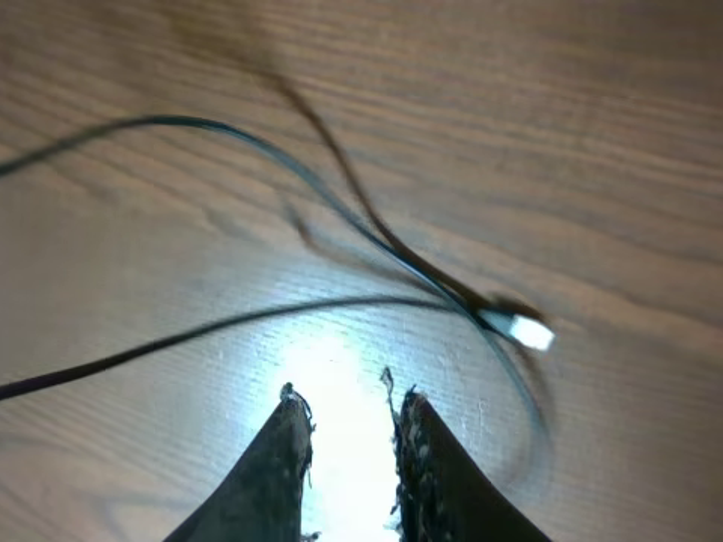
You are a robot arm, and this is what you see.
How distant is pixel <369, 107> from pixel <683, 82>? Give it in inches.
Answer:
I get 5.4 in.
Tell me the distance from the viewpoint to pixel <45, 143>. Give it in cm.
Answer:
The camera is 28.7 cm from pixel <45, 143>.
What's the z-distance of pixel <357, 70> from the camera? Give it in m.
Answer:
I'd say 0.240 m.
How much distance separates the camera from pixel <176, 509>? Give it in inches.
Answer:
Close to 12.8 in.
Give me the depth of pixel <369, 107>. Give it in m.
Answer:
Approximately 0.243 m.
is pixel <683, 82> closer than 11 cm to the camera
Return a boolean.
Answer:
false
